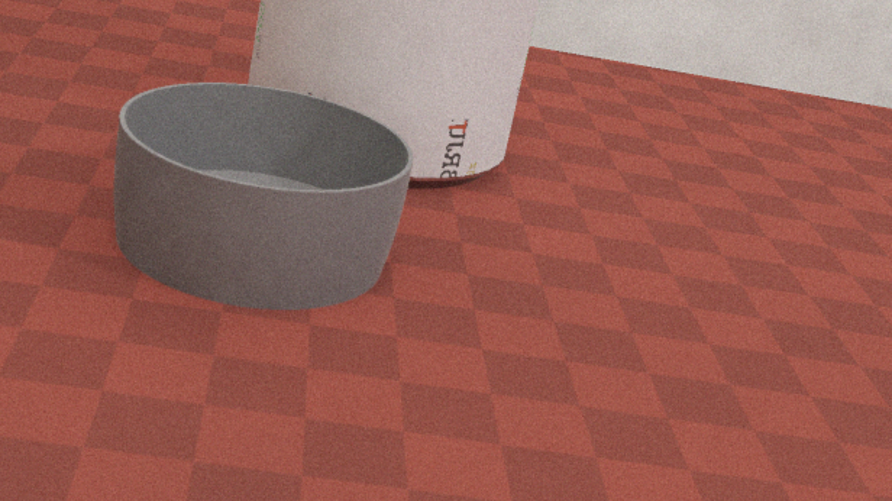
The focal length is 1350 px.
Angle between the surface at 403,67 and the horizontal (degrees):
90°
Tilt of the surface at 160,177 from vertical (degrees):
1°
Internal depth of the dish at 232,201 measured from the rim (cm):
2.1 cm
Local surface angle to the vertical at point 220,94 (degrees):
0°
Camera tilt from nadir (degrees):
67°
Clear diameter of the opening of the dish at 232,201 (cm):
6.1 cm
